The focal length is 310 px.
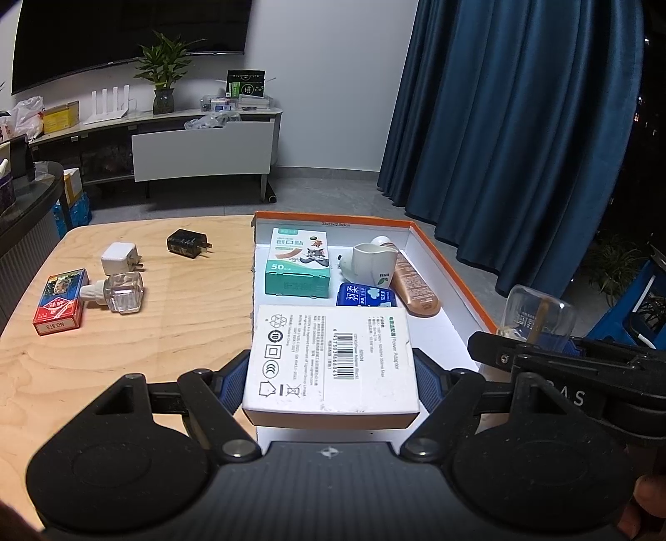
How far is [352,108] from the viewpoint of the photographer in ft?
5.335

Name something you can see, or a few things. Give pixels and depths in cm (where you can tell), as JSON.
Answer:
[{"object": "white cup", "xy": [373, 260], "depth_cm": 33.0}, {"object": "brown tube", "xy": [414, 283], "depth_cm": 37.3}, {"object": "wooden table", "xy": [125, 354], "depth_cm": 24.3}, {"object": "red card box", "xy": [58, 308]}, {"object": "white power adaptor box", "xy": [331, 358], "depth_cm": 13.7}, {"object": "black charger", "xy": [187, 244], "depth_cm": 37.2}]

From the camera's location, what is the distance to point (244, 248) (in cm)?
41.6

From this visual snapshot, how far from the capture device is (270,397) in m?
0.123

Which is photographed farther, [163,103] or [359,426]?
[163,103]

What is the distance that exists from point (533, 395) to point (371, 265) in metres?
0.260

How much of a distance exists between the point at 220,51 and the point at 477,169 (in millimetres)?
1380

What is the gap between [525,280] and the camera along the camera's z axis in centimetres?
108.9

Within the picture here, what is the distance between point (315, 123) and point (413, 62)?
68.1cm

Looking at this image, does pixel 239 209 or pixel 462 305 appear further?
pixel 239 209

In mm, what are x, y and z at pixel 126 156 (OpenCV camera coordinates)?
(-958, -599, 1122)

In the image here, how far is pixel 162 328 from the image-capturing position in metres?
0.280

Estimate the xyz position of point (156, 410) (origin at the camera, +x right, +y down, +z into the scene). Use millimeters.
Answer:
(-59, 42, 87)

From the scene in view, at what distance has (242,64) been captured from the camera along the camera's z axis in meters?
1.296

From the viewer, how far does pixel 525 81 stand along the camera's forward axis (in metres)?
0.813

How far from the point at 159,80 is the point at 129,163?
41.6cm

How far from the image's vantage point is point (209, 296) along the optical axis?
1.077 ft

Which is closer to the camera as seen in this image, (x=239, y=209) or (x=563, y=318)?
(x=563, y=318)
